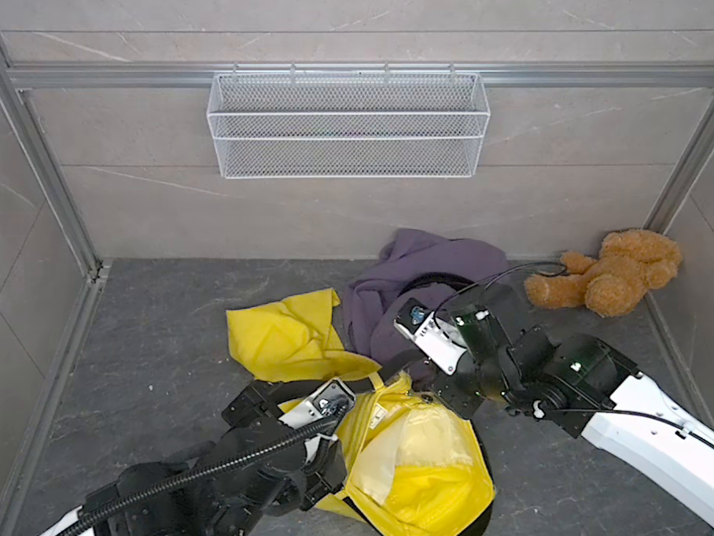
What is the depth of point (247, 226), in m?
1.205
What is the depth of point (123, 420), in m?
0.995
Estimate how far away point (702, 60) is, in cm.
93.2
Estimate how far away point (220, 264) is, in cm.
123.1
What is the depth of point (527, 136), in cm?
103.7
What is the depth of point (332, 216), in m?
1.176
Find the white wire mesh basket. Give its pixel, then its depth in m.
(254, 133), 0.954 m
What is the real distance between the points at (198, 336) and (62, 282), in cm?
32.6
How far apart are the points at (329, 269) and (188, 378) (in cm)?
37.2
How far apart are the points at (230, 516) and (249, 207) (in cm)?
80.0
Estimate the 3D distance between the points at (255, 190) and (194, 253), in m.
0.231
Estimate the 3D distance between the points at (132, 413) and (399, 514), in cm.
49.3
